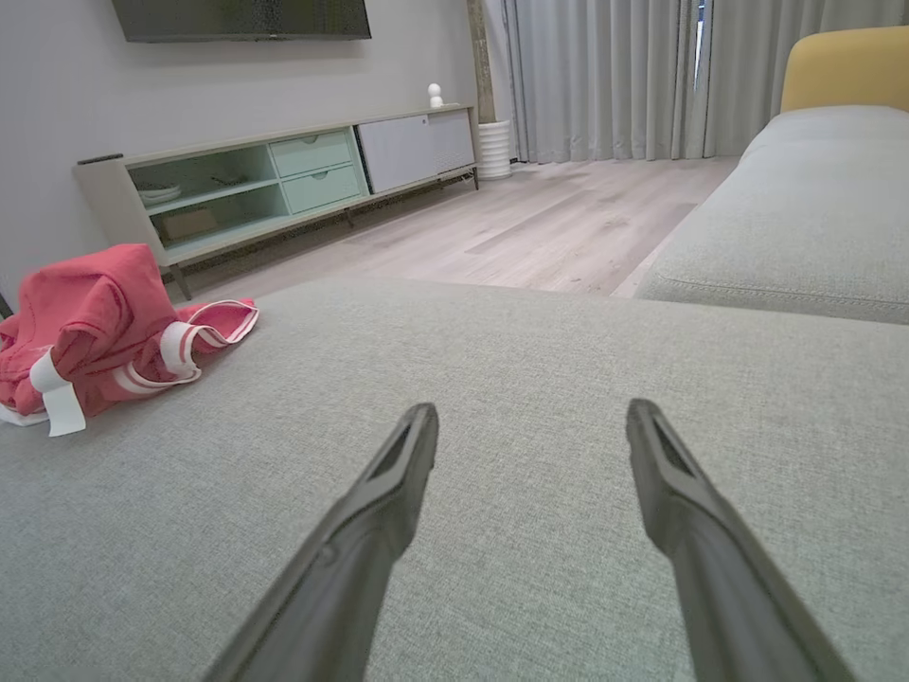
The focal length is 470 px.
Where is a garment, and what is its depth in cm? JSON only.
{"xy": [98, 328], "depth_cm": 30.0}
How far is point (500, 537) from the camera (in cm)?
20.5
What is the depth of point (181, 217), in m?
1.87
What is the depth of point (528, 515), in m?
0.21
